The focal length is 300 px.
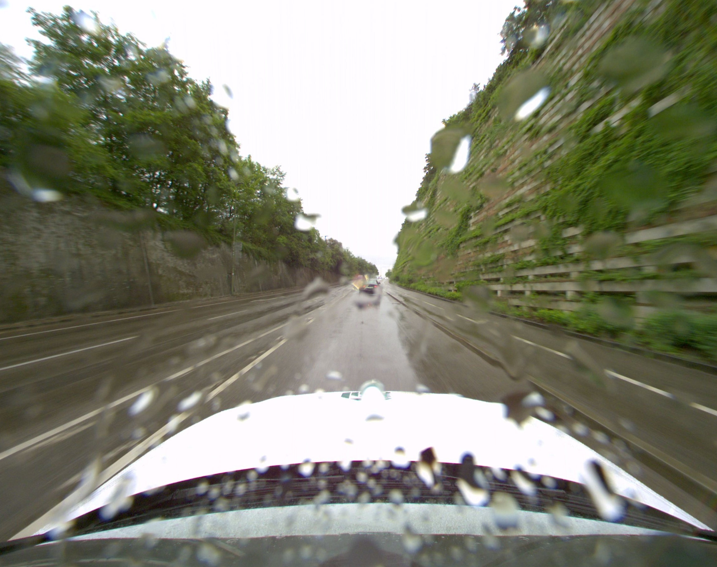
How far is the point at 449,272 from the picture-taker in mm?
22933

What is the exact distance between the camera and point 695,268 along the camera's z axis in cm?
594

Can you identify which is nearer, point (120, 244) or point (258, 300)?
point (120, 244)

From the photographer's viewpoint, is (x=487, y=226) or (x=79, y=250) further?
(x=487, y=226)

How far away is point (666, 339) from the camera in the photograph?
5.52 meters

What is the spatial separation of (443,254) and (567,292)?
630 inches

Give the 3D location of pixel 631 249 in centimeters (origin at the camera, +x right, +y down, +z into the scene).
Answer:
(663, -82, 722)

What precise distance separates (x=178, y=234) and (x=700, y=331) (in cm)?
2031

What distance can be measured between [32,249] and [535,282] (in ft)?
56.5

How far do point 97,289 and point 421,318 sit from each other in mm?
12511

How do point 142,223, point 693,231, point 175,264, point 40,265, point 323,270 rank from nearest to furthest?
point 693,231 < point 40,265 < point 142,223 < point 175,264 < point 323,270

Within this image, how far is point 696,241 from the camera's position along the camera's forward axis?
19.2 ft

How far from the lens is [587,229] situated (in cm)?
890

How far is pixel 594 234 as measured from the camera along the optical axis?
28.4 ft

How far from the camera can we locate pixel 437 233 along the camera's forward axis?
29179 mm

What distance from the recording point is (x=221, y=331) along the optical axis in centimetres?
866

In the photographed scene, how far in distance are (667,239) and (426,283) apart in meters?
22.8

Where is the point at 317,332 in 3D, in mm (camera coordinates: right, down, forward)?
(-1174, 1351, 8595)

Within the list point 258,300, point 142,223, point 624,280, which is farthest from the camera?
point 258,300

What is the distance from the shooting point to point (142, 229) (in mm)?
14648

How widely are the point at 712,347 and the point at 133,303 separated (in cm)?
1753

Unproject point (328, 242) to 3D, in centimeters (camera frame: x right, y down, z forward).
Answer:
(-612, -824, 6081)

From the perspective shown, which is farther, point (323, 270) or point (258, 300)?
point (323, 270)
